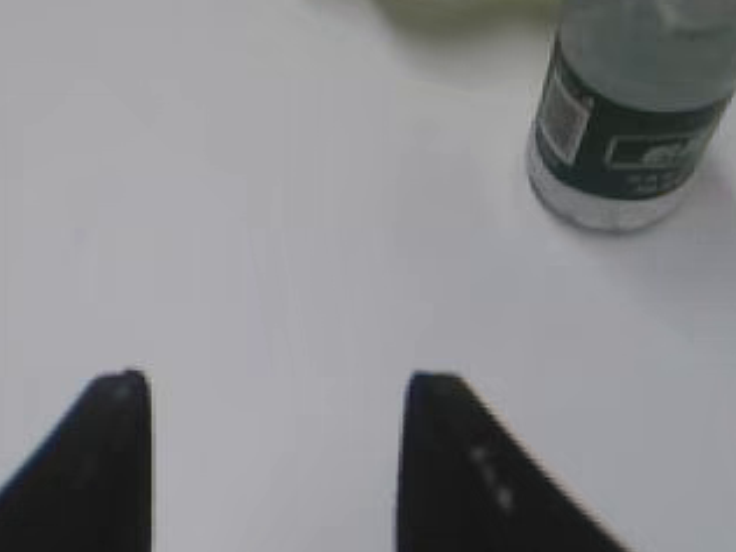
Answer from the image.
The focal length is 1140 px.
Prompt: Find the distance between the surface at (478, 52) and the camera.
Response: Around 464 mm

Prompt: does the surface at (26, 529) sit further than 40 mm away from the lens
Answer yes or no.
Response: Yes

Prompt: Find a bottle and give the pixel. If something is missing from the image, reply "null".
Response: (655, 52)

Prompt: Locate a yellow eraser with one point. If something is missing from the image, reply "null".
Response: null

